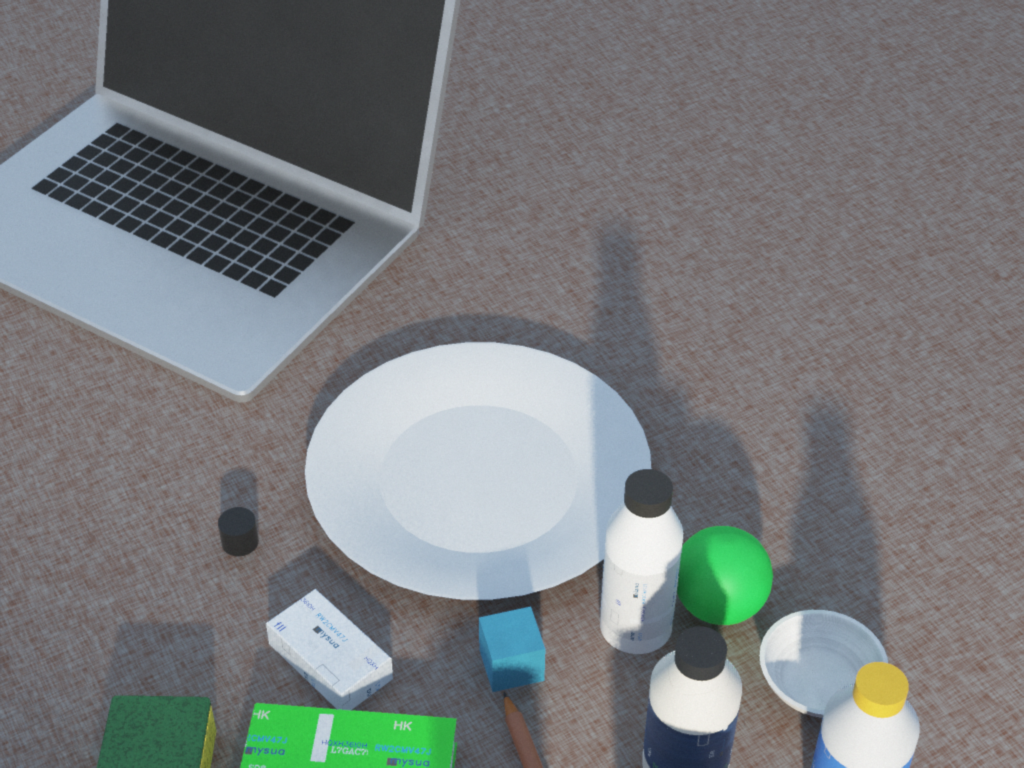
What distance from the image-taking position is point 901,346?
4.468ft

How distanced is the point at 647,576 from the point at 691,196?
1.639 feet

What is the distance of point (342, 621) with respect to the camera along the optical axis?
3.731 feet

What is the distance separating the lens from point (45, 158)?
4.945 feet

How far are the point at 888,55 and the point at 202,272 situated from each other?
0.700 m

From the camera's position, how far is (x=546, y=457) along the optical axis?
1.270 m

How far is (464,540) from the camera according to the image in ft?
3.981

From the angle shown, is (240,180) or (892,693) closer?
(892,693)

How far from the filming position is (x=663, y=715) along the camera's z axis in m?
1.020

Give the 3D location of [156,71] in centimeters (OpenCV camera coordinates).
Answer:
(-31.8, -28.0, 153.0)

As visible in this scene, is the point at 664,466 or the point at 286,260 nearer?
the point at 664,466

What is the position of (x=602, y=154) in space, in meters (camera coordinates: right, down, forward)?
(0.081, -0.206, 1.535)

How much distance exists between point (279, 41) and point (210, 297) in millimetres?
236

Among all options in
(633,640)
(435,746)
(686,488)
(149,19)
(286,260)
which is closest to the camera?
(435,746)

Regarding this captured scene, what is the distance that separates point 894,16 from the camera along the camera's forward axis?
169.5 centimetres

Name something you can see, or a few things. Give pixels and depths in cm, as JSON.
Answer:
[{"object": "cube", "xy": [511, 649], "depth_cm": 110.9}, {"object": "ball", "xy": [724, 575], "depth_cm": 112.2}]

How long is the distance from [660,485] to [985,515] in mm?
304

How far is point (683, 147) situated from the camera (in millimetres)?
1543
